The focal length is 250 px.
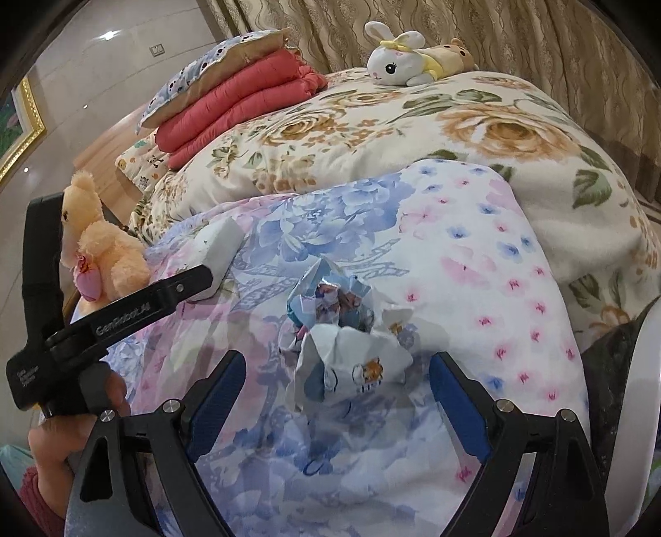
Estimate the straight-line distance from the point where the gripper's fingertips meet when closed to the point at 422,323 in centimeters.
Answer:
4.8

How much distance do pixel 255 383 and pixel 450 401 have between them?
10.9 centimetres

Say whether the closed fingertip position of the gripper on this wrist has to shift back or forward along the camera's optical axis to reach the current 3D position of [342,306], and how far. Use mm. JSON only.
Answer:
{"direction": "back", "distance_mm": 22}

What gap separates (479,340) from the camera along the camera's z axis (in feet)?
0.365

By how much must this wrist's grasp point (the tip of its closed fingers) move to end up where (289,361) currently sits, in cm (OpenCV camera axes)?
(-2.8, 0.9, 1.3)

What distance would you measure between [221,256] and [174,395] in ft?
0.413

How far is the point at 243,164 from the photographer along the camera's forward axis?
1.324 feet

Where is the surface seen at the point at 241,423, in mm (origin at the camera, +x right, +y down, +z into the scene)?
(-55, 81, 125)

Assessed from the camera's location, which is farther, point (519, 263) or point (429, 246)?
point (429, 246)

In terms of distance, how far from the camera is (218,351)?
0.165 m

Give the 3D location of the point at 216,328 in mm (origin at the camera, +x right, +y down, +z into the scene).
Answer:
(-93, 35, 180)

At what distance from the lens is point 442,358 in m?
0.100

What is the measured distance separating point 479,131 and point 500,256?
0.187 metres

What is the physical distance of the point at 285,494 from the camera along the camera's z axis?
0.091m

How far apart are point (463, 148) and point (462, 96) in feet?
0.503

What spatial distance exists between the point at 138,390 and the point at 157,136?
880mm

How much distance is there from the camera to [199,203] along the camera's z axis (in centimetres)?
51.8

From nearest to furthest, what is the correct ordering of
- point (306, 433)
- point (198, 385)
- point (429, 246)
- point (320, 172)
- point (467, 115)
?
point (198, 385), point (306, 433), point (429, 246), point (467, 115), point (320, 172)

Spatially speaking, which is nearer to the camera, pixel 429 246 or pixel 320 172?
pixel 429 246

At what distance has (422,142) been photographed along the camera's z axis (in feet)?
0.837

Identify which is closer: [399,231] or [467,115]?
[399,231]

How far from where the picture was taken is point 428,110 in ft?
0.909

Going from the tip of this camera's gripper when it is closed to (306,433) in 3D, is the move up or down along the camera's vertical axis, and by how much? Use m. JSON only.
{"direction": "down", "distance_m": 0.039}

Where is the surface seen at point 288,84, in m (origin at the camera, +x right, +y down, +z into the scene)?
(-0.138, -0.574, 0.558)

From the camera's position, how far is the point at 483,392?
7.5 cm

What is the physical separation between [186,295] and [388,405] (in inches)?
5.75

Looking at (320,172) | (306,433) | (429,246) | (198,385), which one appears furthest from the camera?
(320,172)
